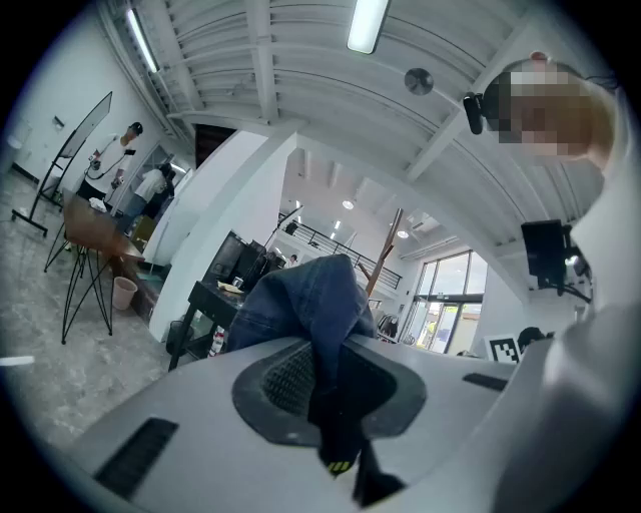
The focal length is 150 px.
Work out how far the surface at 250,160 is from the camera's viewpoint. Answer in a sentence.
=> From where the picture was taken, the surface at 250,160 is about 1.36 metres away.
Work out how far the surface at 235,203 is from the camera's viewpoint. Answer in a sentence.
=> From where the picture was taken, the surface at 235,203 is about 1.31 metres away.
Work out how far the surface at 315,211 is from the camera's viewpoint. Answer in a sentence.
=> From where the picture was taken, the surface at 315,211 is about 7.44 metres away.
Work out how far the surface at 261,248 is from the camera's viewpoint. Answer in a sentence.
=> From where the picture was taken, the surface at 261,248 is about 2.36 metres away.
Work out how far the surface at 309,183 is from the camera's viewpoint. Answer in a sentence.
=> From where the picture was taken, the surface at 309,183 is about 7.41 metres away.
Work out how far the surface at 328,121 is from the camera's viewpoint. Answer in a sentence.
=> From where the picture was taken, the surface at 328,121 is about 1.49 metres away.
